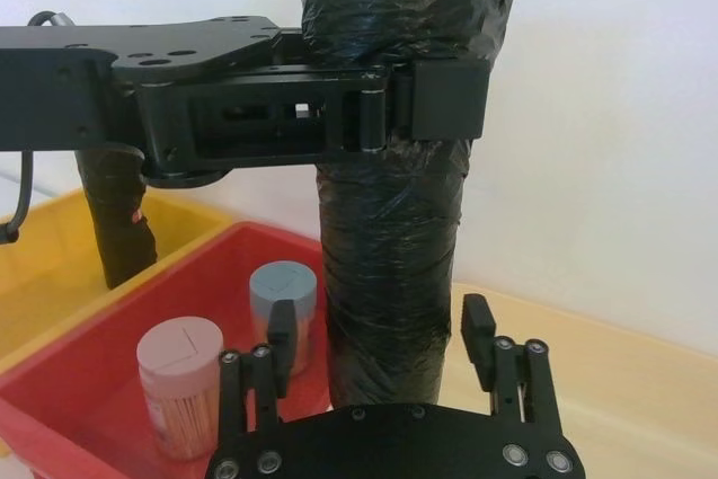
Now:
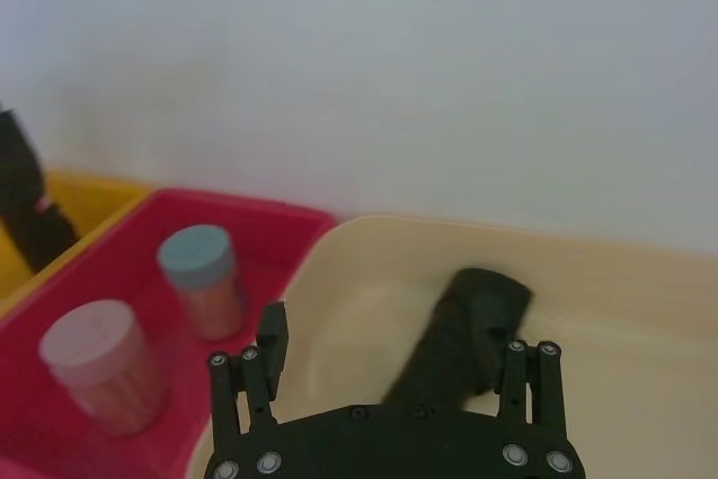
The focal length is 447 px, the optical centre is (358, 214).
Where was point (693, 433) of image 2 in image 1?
out of view
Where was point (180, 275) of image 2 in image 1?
[267, 306]
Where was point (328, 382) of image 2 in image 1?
hidden
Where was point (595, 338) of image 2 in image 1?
[672, 452]
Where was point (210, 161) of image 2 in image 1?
[299, 203]
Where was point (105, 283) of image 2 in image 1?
[182, 301]
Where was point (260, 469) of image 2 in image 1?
on the gripper
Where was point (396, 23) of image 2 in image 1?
[515, 106]
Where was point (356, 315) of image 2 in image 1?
hidden
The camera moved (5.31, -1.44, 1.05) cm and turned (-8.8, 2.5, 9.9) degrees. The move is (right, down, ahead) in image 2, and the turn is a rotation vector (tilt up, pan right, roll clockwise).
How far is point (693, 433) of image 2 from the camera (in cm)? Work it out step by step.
In image 1: out of view, so can't triangulate
Depth ~ 28.2 cm
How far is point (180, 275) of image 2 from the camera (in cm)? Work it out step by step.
In image 1: (267, 306)
Lens distortion: small
With the camera's turn undone = (267, 306) rotated by (8.8, -2.5, -9.9) degrees = (260, 253)
Shift in x = 260 - 180 = 80 px
Pixels from centre = 260 - 358 = -98 px
Depth = (focal length * move right - pixels from centre * move ahead) / shift = (447 * 5.31 - (-98) * 1.05) / 80 = (2373.57 - (-102.9)) / 80 = 2476.47 / 80 = 31.0 cm
